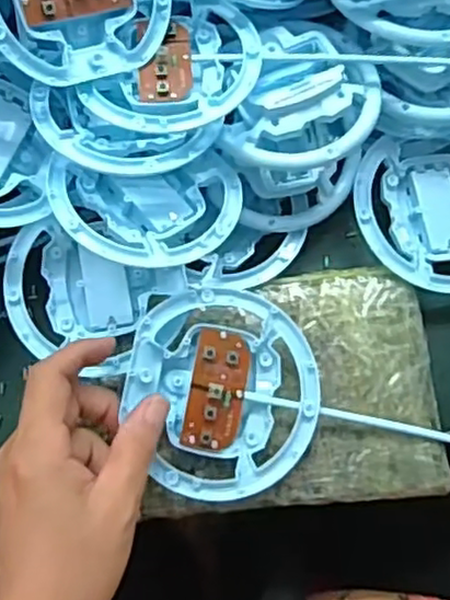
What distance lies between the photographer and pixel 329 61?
15.45 inches

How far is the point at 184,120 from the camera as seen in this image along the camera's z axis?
1.175ft

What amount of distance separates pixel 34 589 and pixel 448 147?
0.339m

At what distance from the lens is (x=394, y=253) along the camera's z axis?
1.387ft

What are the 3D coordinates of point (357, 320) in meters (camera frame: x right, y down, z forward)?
(0.075, 0.009, 0.414)

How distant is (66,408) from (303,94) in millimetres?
207

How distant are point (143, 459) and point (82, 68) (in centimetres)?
20.1

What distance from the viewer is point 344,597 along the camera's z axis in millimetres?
479

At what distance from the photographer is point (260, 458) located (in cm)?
38.6

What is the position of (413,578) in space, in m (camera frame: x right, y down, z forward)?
(0.140, 0.204, 0.574)

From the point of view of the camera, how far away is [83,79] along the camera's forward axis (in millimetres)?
361

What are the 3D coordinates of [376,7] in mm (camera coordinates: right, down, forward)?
(85, -167, 387)

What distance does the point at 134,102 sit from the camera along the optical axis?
0.371 m

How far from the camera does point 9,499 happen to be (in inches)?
12.65

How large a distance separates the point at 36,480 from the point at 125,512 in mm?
43

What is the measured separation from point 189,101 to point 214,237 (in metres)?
0.074

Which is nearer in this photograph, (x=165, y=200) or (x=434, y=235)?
(x=165, y=200)

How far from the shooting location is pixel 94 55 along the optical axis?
0.359m

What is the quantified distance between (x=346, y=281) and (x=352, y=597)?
0.203 m
